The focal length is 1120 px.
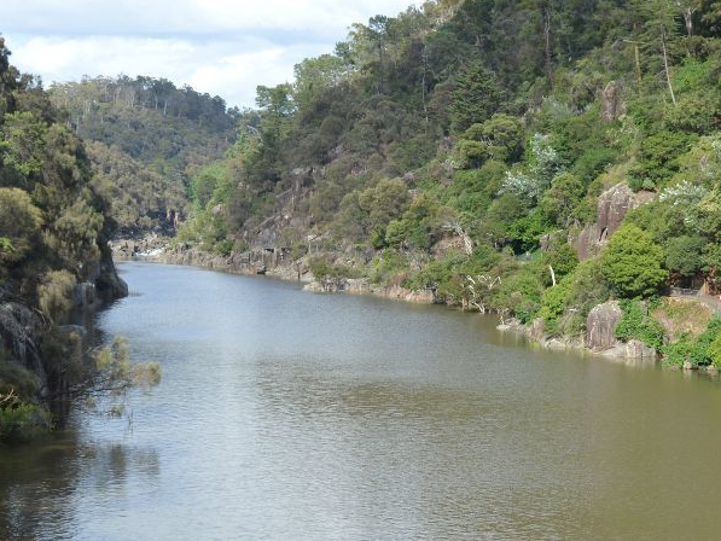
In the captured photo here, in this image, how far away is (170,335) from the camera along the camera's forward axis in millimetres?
73867

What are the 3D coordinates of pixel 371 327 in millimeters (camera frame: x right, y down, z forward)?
(842, 3955, 77229)

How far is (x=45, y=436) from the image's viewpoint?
140 feet

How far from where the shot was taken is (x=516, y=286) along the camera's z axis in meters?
76.6

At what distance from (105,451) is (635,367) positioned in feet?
92.9

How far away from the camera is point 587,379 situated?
53.6 m

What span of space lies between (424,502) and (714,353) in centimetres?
2567

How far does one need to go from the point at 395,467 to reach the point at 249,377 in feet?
65.0

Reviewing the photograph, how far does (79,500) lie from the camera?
35.0 metres

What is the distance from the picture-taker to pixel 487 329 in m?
75.3

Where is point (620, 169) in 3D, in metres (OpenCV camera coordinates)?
(17.33, -6.75, 73.29)

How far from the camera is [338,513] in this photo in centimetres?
3324

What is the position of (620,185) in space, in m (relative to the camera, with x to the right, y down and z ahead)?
(16.62, -5.47, 70.27)

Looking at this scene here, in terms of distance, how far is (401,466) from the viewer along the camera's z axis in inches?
1497

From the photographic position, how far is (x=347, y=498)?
3475 centimetres
